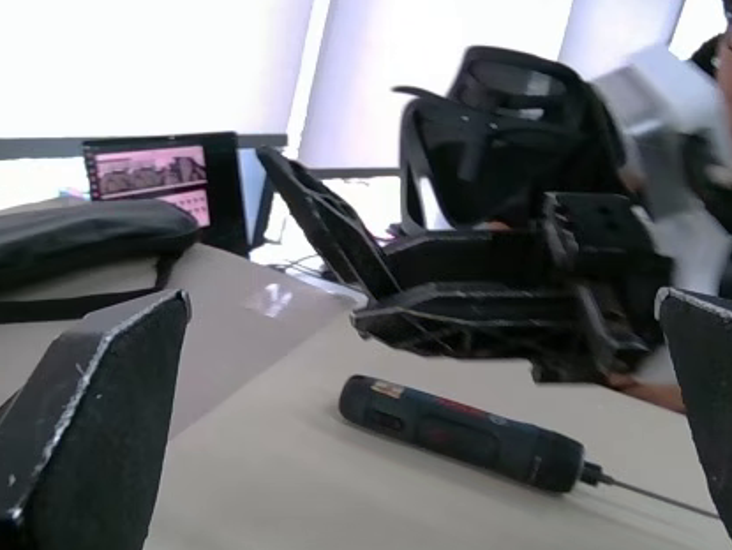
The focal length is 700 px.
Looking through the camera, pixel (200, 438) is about 0.444 m away.
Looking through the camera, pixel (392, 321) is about 0.225 m away.
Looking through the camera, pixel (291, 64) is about 1.461 m away.
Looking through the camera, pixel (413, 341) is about 0.230 m away.
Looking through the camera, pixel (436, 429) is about 0.478 m away.
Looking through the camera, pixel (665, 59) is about 0.223 m away.
